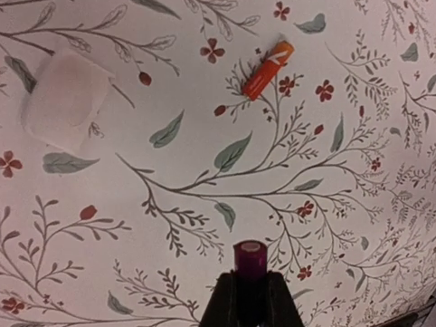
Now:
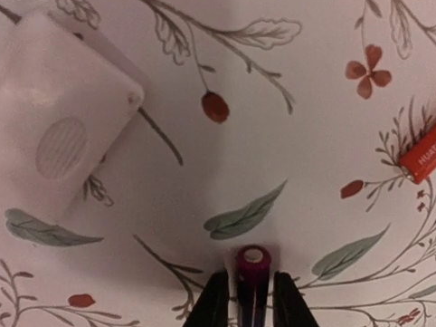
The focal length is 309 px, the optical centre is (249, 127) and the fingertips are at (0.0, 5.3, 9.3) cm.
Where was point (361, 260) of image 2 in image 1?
[242, 156]
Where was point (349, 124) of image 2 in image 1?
[208, 76]
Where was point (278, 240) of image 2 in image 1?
[189, 145]
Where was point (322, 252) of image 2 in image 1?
[216, 151]
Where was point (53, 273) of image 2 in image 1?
[71, 194]
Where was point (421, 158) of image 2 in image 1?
[251, 86]
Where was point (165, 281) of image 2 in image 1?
[135, 182]
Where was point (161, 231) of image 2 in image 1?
[129, 148]
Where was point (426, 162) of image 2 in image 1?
[253, 87]
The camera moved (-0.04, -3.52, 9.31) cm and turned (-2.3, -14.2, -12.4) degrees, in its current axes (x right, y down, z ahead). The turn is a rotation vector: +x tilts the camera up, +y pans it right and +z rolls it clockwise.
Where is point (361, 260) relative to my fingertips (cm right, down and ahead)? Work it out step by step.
In image 1: (242, 156)
Lens distortion: too large to triangulate
Depth by eye ≈ 10.5 cm
Right of the camera ≈ 4.2 cm
Down from the camera ≈ 5.1 cm
From the fingertips = (right, down, depth) - fingertips = (4.2, 5.1, 10.5) - (0.0, 5.3, 9.3) = (4.2, -0.2, 1.2) cm
Between the fingers? maybe
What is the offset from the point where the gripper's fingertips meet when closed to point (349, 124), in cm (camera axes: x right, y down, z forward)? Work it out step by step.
In image 1: (208, 76)
Lens distortion: small
With the camera's turn undone = (208, 76) rotated by (2.3, 14.2, 12.4) degrees = (298, 64)
Shift in y = 64 - 124 = -60 px
Pixels from centre = 64 - 127 = -63 px
Depth = (focal length · move down - pixels from centre · move ahead) / shift = (309 · (-3.52) - (-63) · 9.31) / (-60) = (-1087.68 - (-586.53)) / (-60) = -501.15 / (-60) = 8.4 cm
Right of the camera = (x - centre x) · depth / focal length = (349 - 249) · 8.4 / 309 = 2.7 cm
Down from the camera = (y - centre y) · depth / focal length = (124 - 127) · 8.4 / 309 = -0.1 cm
From the fingertips = (right, down, depth) - fingertips = (2.7, -0.1, 8.4) - (0.0, 5.3, 9.3) = (2.7, -5.4, -0.9) cm
Between the fingers? no
